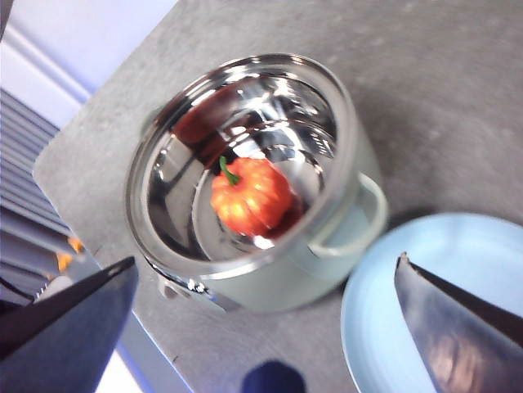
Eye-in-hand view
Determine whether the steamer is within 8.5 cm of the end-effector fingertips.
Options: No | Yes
No

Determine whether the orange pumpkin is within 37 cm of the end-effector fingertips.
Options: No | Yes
Yes

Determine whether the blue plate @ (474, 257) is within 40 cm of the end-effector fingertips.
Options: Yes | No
Yes

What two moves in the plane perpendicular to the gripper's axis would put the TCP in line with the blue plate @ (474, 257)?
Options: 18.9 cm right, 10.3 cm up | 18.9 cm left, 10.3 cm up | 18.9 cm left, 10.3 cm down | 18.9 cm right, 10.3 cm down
18.9 cm right, 10.3 cm down

